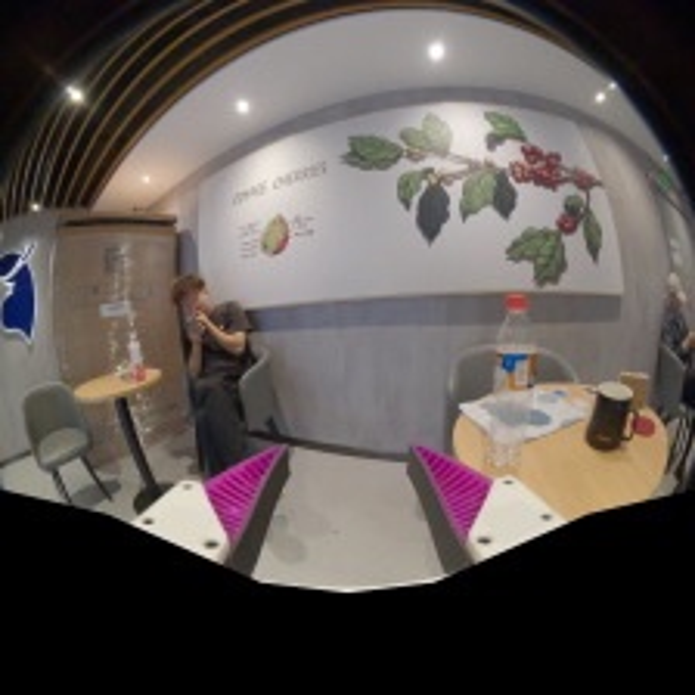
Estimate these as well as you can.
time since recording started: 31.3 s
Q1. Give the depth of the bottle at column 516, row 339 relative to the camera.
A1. 11.3 inches

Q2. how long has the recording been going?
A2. 31.3 s

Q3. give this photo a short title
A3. gripper in a coffee shop

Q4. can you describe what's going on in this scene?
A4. a gripper with pink ribbed fingers is held out in a cafe with grey walls and a big coffee cherry picture. there's a wooden table on the right with a clear red-capped bottle and a dark mug on it. on the left someone in dark clothes sits by a smaller table with their hands up near their face.

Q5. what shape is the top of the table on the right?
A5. round

